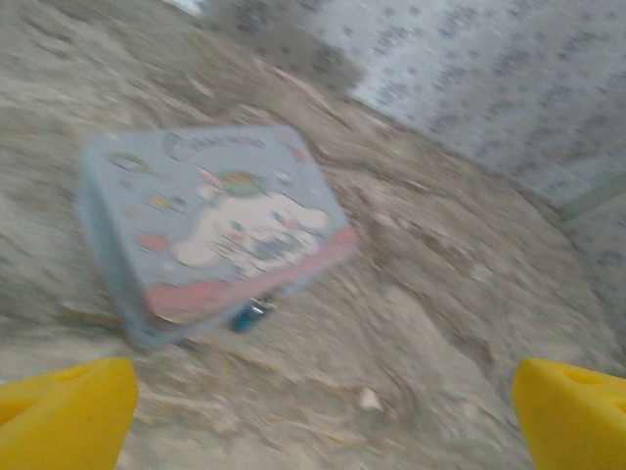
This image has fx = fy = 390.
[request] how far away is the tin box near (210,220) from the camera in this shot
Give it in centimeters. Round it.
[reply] 25 cm.
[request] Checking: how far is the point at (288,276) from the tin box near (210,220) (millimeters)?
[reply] 63 mm.
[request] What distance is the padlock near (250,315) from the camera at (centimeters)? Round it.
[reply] 28 cm.
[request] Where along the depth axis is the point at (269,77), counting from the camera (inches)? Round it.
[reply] 19 in.
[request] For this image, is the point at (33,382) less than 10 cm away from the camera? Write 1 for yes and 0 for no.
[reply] 1
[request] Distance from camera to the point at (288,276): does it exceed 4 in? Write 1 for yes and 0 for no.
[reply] 1
